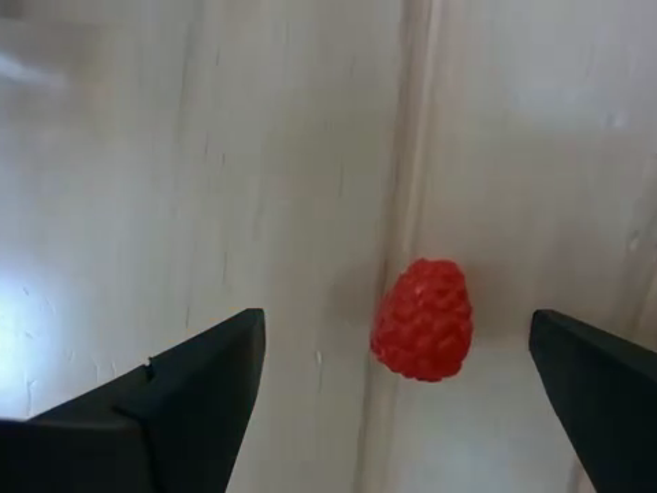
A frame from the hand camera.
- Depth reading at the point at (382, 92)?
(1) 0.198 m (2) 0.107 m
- (2)
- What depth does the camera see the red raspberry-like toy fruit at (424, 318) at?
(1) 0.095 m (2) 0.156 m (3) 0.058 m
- (1)
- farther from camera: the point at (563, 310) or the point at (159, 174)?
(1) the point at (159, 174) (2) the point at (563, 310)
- (1)
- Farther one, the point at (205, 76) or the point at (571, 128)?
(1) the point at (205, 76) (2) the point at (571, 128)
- (1)
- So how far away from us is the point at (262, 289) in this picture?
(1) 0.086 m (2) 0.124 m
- (2)
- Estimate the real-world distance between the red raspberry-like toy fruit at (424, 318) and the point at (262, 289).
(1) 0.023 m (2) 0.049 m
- (2)
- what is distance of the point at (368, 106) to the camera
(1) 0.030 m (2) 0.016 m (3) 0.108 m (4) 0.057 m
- (3)
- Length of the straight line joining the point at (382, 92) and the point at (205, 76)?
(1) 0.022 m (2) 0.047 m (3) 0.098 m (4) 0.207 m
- (2)
